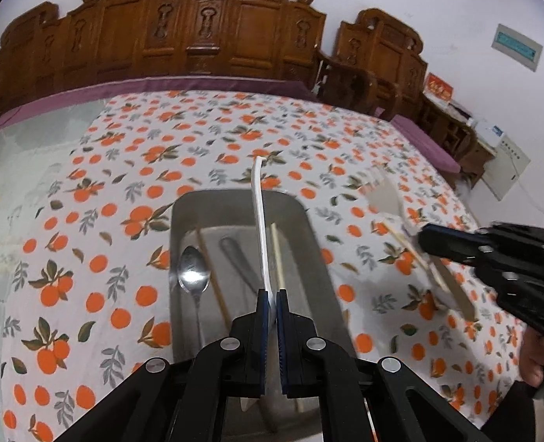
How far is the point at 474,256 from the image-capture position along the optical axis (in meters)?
0.106

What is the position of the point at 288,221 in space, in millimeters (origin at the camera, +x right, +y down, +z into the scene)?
(17, 0, 255)

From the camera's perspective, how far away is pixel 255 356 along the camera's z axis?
7.4cm

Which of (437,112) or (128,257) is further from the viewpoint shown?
(437,112)

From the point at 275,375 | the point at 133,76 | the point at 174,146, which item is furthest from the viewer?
the point at 133,76

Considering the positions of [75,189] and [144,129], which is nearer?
[75,189]

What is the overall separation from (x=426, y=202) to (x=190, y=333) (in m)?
0.468

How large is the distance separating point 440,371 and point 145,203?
0.404 m

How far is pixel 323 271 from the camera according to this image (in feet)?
0.628

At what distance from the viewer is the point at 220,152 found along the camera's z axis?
1.166 feet

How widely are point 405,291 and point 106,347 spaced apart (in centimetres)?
32.6

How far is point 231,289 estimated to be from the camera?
212mm

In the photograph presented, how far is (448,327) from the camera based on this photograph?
229mm

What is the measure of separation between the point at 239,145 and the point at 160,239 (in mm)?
216

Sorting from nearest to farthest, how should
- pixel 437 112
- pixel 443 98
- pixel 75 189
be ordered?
pixel 75 189 < pixel 437 112 < pixel 443 98

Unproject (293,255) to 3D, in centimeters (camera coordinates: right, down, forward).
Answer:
(2.3, 3.7, 25.2)

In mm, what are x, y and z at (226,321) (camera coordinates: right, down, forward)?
(-39, 85, 191)

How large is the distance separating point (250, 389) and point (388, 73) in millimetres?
1661

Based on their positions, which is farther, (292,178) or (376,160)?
(376,160)

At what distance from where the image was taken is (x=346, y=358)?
0.067 meters

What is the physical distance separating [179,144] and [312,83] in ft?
3.362

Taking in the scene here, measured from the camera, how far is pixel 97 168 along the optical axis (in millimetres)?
281
